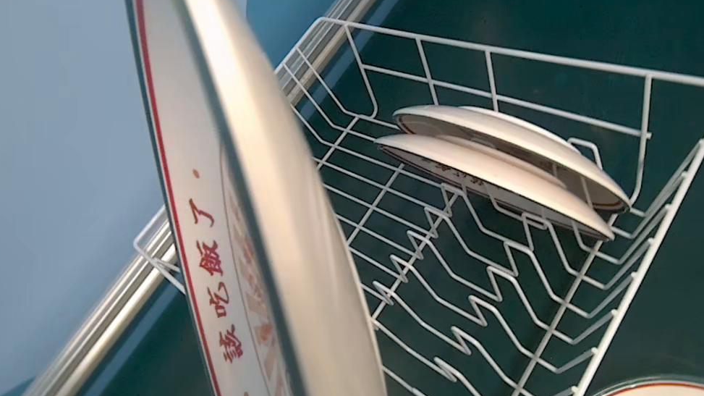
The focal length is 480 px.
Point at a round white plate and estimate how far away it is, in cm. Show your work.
Location: (451, 158)
Edge pixels: (392, 134), (598, 216)
Size in pixels = sqrt((598 - 392)^2 + (216 - 134)^2) = 222 px
True size: about 14.8 cm
Depth = focal length * true size / size in pixels = 480 * 14.8 / 222 = 32.0 cm
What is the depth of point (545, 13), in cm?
61.0
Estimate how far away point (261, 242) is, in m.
0.063
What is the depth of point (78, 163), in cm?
49.2
